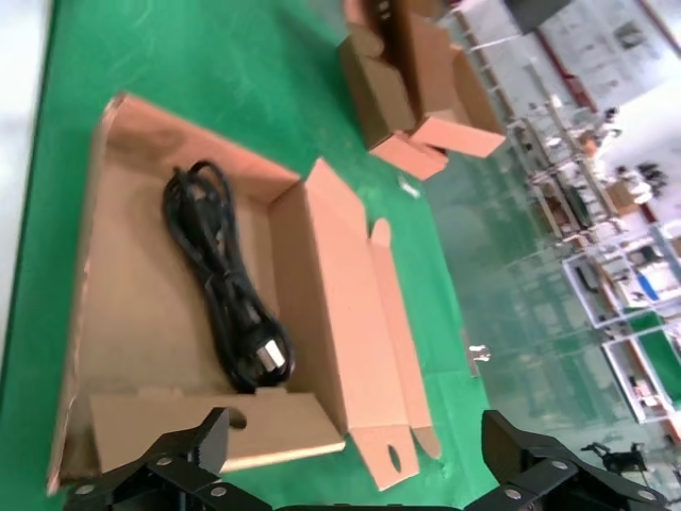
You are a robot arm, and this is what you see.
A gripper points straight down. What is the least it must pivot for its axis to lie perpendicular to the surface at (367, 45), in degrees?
~51 deg
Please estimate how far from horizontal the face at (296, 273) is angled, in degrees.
~81 deg
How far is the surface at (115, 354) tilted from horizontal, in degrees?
~2 deg
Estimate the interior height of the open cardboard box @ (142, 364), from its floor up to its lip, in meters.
~0.053 m
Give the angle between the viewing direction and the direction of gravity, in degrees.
~55 deg
